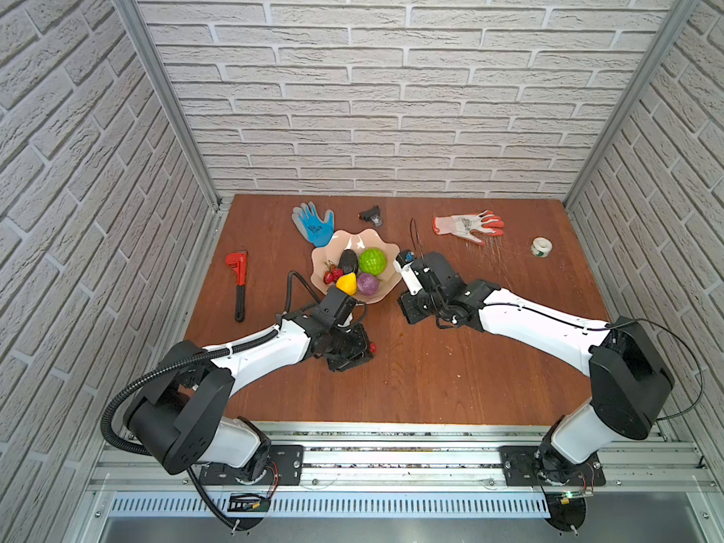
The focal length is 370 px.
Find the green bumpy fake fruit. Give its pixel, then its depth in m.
(373, 261), 0.994 m
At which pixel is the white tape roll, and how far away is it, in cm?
(541, 246), 110.5 cm
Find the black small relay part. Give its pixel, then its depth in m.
(373, 215), 1.187 m
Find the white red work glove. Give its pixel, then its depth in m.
(470, 226), 1.177 m
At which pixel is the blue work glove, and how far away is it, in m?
(318, 232), 1.144 m
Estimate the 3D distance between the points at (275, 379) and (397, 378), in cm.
28.3
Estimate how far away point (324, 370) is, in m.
0.878
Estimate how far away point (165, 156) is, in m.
0.986
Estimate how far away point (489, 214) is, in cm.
119.9
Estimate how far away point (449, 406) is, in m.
0.837
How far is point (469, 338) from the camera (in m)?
0.942
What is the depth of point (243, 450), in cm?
62.6
